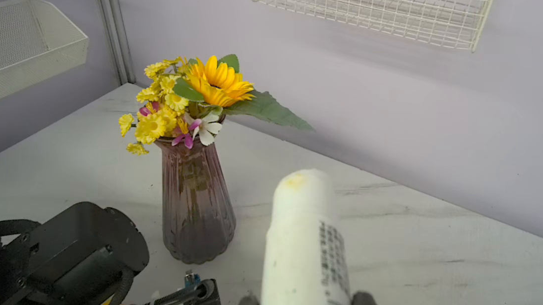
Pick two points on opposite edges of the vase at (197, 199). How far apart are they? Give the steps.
Physical span ≈ 8.7 cm
Edges: (162, 202), (230, 197)
Apparent span = sqrt((230 - 162)^2 + (202 - 197)^2) = 68 px
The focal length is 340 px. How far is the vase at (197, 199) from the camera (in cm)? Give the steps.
Distance = focal length * physical span / apparent span = 340 * 8.7 / 68 = 43.5 cm
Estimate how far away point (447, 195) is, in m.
0.624
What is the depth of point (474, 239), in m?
0.544
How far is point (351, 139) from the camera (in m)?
0.663
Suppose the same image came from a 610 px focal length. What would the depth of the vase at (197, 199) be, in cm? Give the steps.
Distance = focal length * physical span / apparent span = 610 * 8.7 / 68 = 78.0 cm
